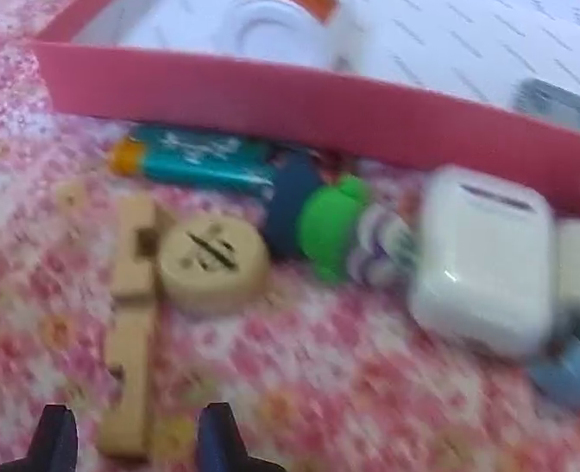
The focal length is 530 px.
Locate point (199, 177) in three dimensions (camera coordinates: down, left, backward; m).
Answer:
(-0.019, 0.029, -0.169)

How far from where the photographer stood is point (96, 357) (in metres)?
0.136

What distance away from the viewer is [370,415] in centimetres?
12.7

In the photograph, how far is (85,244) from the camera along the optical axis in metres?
0.158

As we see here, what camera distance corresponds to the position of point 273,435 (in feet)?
0.409

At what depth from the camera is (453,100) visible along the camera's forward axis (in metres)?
0.145

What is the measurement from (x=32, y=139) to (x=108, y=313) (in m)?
0.092

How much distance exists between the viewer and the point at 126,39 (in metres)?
0.224

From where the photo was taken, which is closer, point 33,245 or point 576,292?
point 576,292

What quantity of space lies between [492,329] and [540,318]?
14 millimetres

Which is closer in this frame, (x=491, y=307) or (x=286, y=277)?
(x=491, y=307)

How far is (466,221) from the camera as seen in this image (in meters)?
0.143

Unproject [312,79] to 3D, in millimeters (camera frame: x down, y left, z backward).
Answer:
(-46, -8, -152)

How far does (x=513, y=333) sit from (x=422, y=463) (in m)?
0.040

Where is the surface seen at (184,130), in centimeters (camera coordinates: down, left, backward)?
(-3.7, 3.6, -18.1)

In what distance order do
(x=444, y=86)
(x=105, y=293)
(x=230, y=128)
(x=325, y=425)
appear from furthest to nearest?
(x=444, y=86) → (x=230, y=128) → (x=105, y=293) → (x=325, y=425)

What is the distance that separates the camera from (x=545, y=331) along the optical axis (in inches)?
5.06

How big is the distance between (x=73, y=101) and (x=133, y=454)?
13.2cm

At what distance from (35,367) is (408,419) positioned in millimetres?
101

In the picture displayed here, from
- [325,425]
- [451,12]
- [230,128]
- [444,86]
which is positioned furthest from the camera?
[451,12]

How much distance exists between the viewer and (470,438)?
123mm

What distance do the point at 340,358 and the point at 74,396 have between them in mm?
72

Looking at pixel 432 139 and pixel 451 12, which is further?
pixel 451 12
